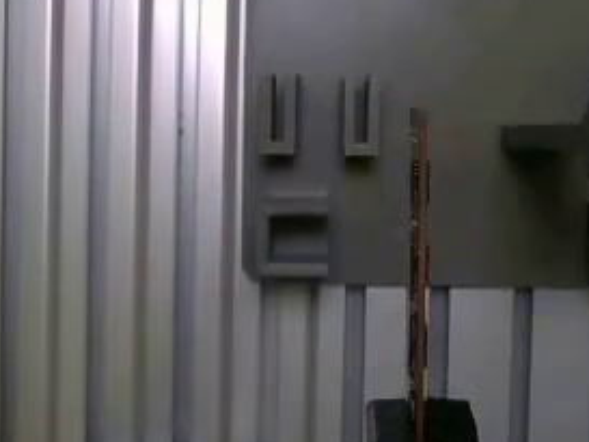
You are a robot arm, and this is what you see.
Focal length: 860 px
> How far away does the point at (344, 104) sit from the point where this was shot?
The point at (344, 104) has a depth from the camera of 38.1 cm.
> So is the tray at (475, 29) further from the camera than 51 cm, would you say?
No.
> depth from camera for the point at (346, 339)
The point at (346, 339) lies at roughly 40.2 cm from the camera.
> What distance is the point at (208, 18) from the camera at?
Relative to the camera, the point at (208, 18) sits at a depth of 38.7 cm.
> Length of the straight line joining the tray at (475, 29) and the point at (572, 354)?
The point at (572, 354) lies at a distance from the tray at (475, 29) of about 15.9 cm.
